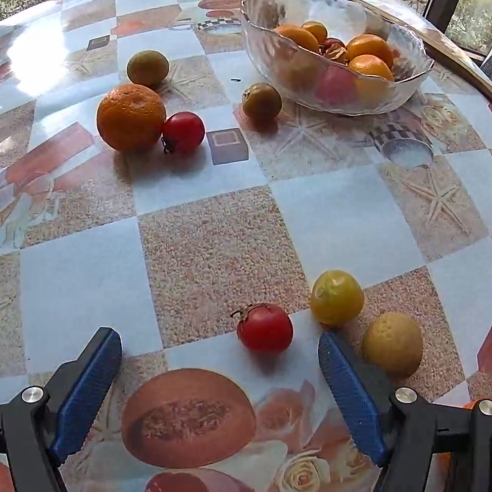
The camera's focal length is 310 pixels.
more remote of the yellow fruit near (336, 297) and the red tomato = red tomato
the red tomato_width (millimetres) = 22
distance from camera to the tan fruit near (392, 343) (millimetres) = 99
